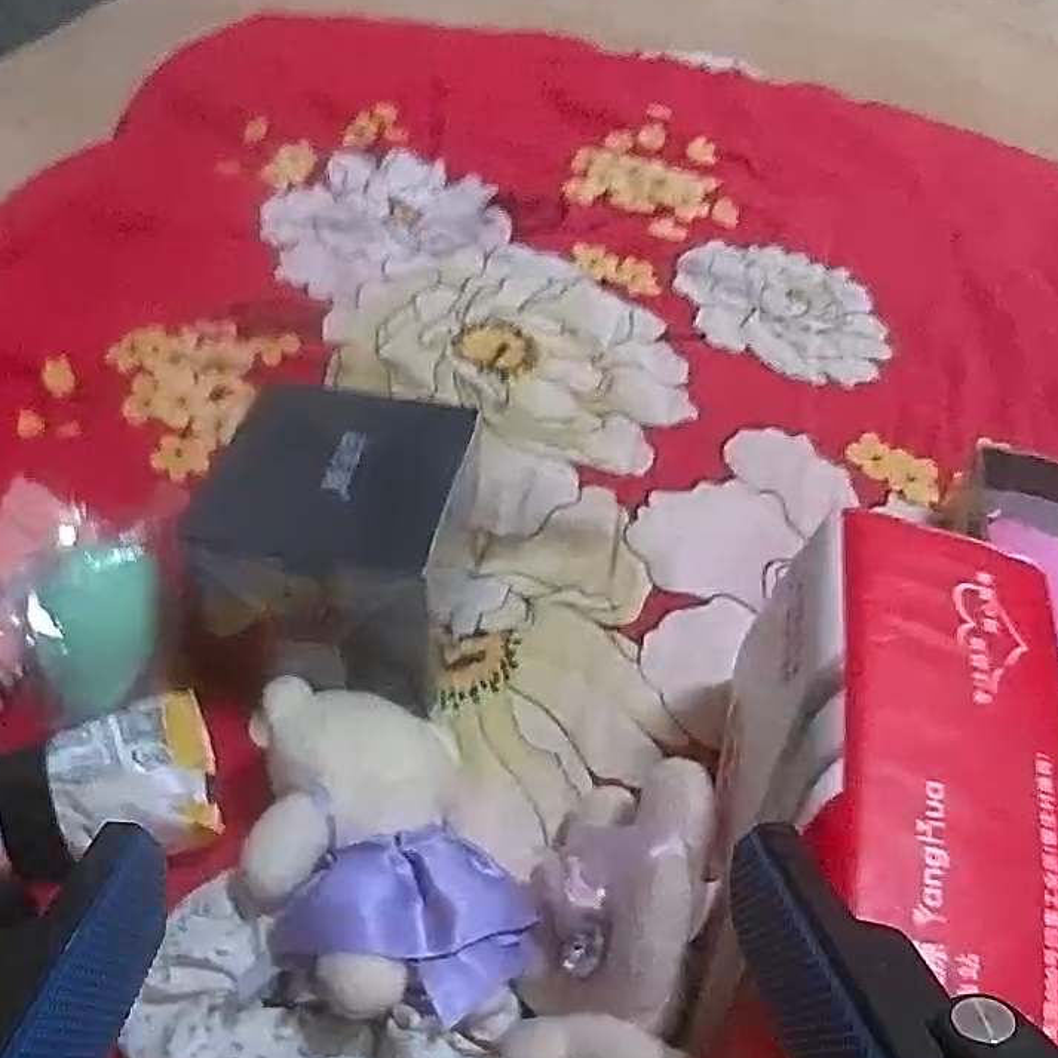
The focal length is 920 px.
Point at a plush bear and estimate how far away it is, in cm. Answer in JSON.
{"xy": [388, 907], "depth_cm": 20.2}
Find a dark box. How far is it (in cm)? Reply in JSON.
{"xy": [322, 537], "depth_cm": 24.7}
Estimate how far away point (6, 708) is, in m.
0.277
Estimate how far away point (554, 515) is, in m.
0.326
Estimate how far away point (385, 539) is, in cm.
24.7
